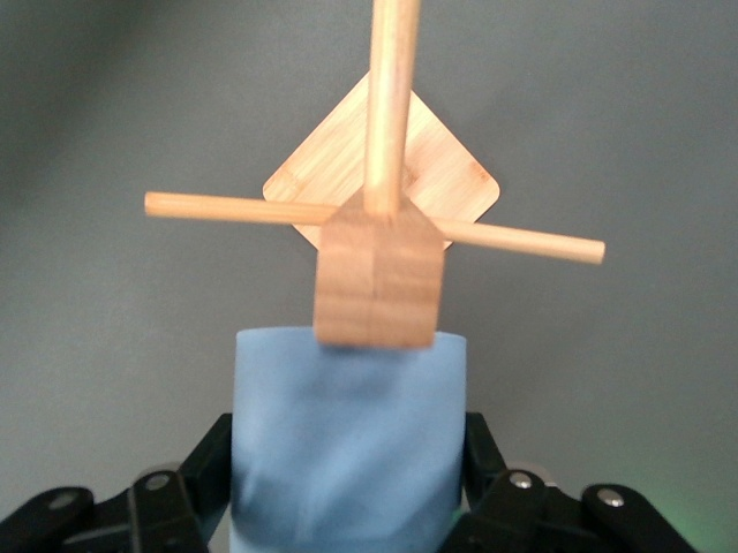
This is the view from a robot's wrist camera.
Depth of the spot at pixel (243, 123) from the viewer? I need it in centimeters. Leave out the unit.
41
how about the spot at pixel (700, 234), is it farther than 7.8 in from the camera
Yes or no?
Yes.
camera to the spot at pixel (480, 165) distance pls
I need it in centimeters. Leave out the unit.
41
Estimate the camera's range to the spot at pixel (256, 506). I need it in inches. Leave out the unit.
5
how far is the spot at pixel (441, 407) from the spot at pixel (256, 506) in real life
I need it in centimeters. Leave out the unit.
5
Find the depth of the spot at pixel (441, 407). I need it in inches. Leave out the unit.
5
